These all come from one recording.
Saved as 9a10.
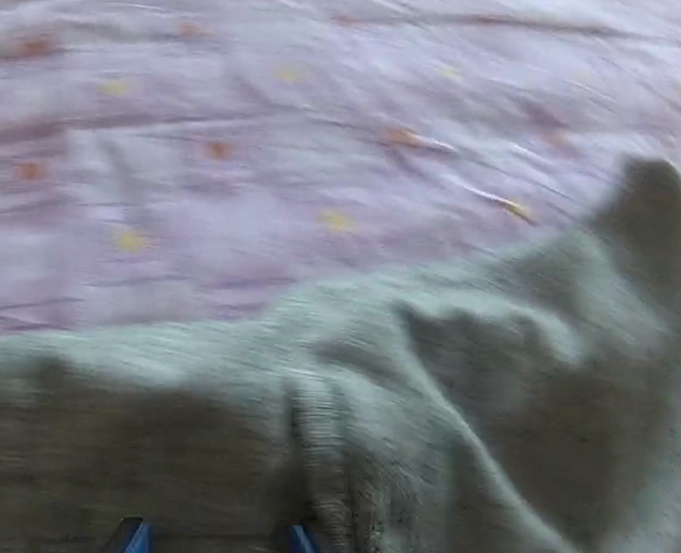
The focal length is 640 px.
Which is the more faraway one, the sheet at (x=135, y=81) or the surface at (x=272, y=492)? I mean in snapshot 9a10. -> The sheet at (x=135, y=81).
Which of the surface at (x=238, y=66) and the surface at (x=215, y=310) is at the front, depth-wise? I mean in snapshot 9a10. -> The surface at (x=215, y=310).
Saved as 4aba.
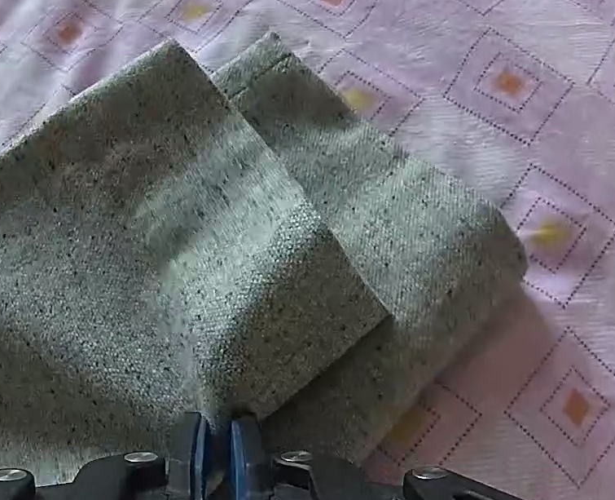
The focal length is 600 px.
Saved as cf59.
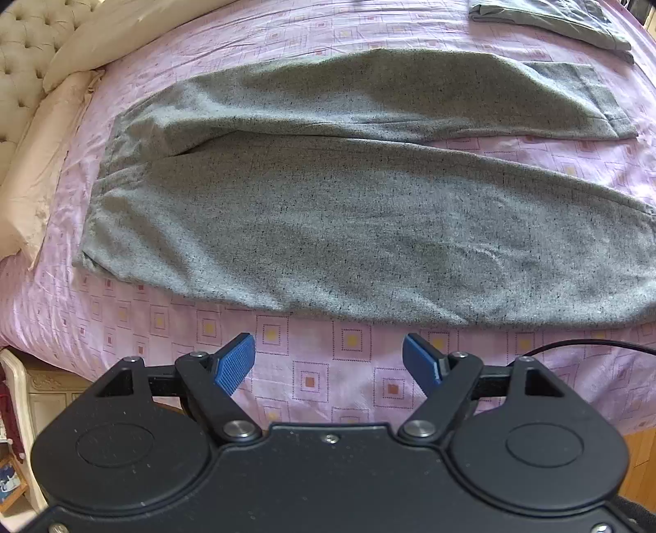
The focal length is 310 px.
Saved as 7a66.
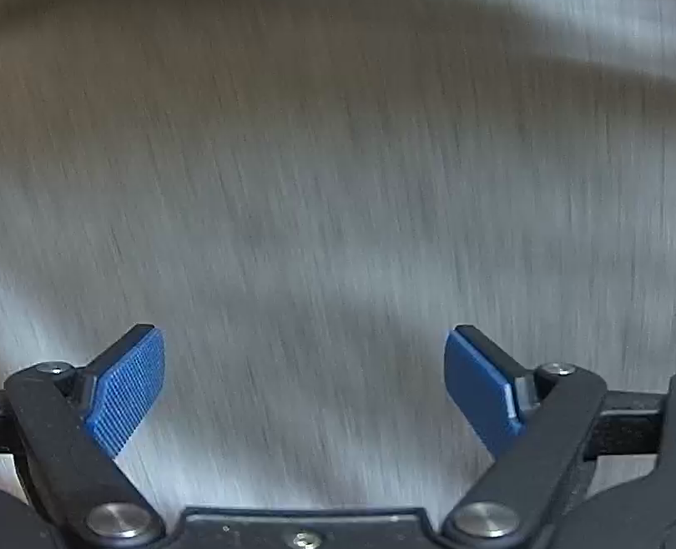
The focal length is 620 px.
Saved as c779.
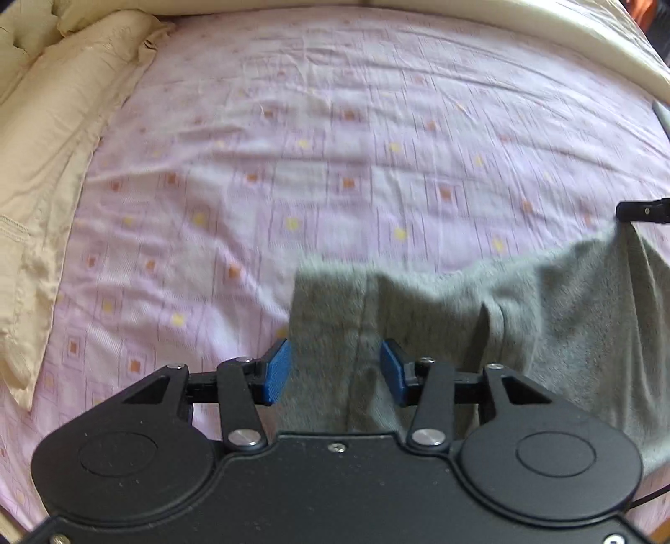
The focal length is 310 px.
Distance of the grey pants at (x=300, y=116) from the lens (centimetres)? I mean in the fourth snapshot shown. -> 21.7 cm.
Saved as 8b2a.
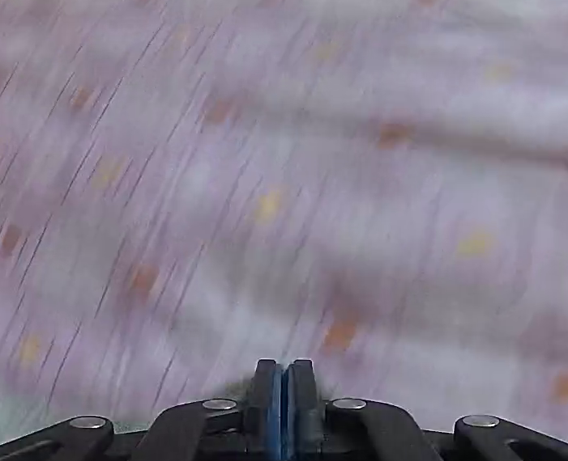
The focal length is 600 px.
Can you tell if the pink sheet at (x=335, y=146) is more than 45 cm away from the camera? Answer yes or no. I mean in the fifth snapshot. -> No.
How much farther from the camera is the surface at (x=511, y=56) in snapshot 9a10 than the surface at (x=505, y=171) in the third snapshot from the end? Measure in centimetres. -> 12.5 cm.
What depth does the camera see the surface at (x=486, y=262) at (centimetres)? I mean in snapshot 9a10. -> 25.7 cm.
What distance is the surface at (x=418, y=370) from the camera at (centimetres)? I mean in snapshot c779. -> 10.0 cm.
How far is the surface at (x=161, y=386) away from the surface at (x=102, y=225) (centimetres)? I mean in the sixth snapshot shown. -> 8.4 cm.
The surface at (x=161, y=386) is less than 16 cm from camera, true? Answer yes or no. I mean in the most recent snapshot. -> No.
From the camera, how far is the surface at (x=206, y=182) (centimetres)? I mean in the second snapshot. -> 16.9 cm.
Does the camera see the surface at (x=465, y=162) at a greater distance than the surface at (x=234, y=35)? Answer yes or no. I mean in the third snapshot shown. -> No.
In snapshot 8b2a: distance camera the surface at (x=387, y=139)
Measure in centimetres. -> 25.3 cm.
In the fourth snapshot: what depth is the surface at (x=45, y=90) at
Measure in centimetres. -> 22.9 cm.
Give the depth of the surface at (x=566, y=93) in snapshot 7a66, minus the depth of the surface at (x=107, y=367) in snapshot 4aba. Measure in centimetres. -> 5.1 cm.
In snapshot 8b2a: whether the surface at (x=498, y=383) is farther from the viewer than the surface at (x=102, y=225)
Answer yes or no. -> No.
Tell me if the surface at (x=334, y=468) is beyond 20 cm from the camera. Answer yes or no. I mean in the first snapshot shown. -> No.
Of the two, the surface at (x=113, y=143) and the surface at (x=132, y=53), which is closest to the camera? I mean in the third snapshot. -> The surface at (x=113, y=143).
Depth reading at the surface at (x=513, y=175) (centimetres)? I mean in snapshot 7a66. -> 20.6 cm.
